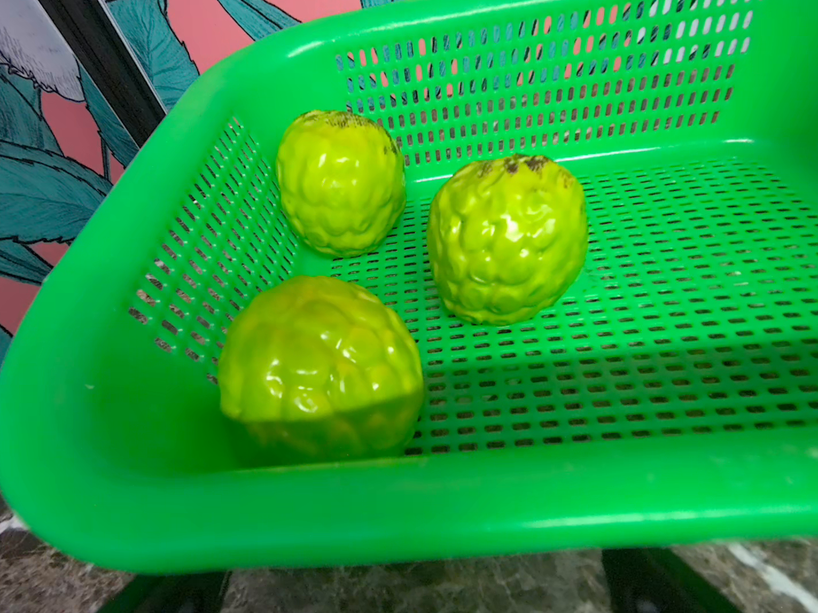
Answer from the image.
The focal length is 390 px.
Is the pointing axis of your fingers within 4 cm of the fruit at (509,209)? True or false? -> false
